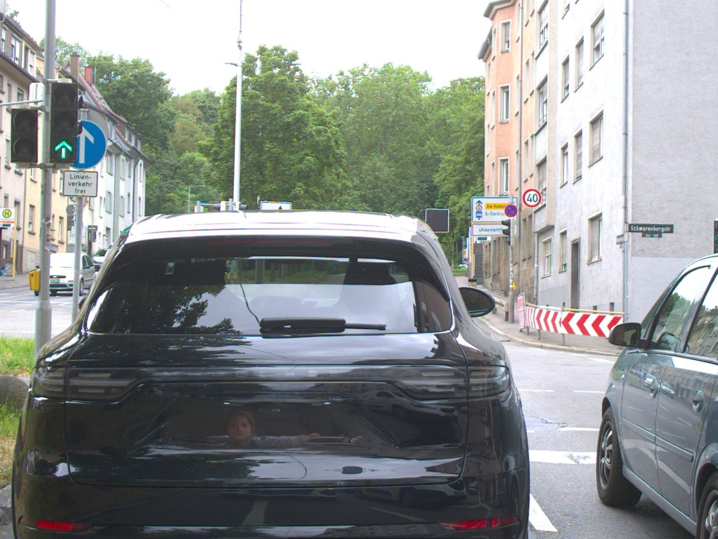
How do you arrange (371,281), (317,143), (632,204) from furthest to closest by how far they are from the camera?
(317,143), (632,204), (371,281)

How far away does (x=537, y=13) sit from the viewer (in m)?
60.4

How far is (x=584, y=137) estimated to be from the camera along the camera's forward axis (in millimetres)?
46636

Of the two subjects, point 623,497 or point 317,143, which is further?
point 317,143

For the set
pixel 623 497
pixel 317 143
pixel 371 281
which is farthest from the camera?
pixel 317 143

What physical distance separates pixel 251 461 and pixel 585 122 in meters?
42.3

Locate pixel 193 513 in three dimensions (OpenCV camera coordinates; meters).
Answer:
(-0.55, 0.80, 5.11)

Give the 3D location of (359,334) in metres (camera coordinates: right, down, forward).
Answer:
(0.00, 0.22, 5.26)

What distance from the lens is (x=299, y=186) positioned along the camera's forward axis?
2530 inches

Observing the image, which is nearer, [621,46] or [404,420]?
[404,420]

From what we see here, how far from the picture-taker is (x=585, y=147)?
151 ft

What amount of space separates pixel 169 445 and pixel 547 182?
49.4 metres

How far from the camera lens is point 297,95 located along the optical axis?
62.4 m

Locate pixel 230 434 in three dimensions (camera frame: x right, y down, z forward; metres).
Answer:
(-0.44, 0.55, 5.20)

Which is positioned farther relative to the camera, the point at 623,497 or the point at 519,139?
the point at 519,139

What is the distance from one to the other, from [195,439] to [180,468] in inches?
14.7

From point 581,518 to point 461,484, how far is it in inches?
152

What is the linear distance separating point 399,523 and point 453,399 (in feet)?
1.65

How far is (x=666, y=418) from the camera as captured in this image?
26.0 feet

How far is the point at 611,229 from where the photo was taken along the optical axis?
41.6m

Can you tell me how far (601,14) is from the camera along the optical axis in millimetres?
43918

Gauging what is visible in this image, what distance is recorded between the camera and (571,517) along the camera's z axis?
29.3ft

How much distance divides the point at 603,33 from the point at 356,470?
39281mm
